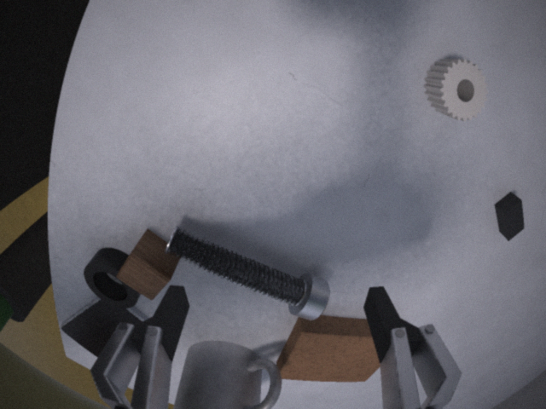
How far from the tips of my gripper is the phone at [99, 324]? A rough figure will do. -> 22 centimetres.
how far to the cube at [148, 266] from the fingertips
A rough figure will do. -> 8 centimetres.
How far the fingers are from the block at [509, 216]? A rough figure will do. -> 18 centimetres.
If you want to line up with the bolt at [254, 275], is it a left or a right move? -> Left.
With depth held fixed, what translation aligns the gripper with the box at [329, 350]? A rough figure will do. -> 5 centimetres to the right and 10 centimetres down.
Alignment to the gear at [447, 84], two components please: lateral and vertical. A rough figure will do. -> 9 centimetres to the right and 11 centimetres up.
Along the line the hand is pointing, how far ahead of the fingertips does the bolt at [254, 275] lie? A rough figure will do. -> 3 centimetres.
